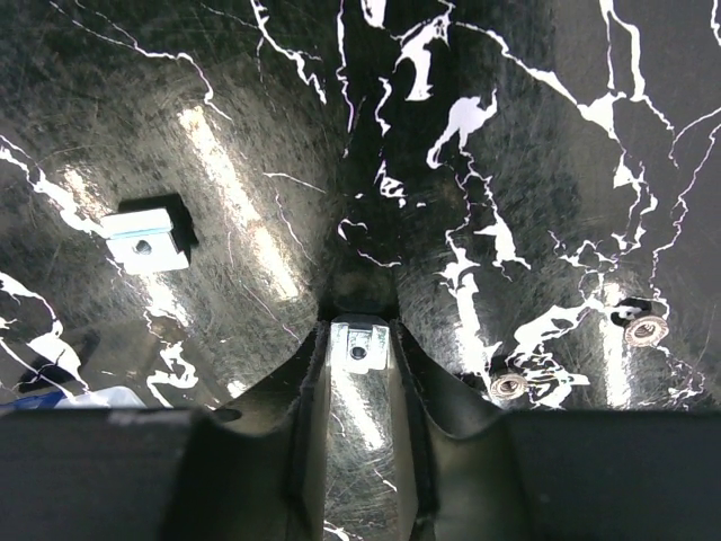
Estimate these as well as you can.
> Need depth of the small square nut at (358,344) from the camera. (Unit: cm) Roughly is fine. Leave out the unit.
15
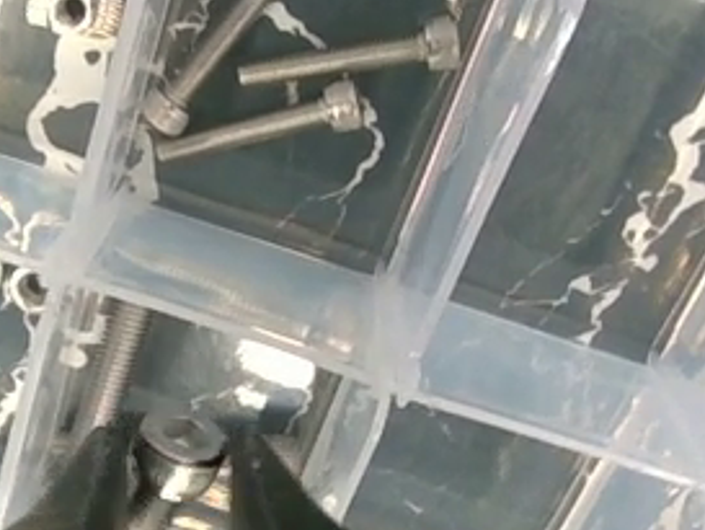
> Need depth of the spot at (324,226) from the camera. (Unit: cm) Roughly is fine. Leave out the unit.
18
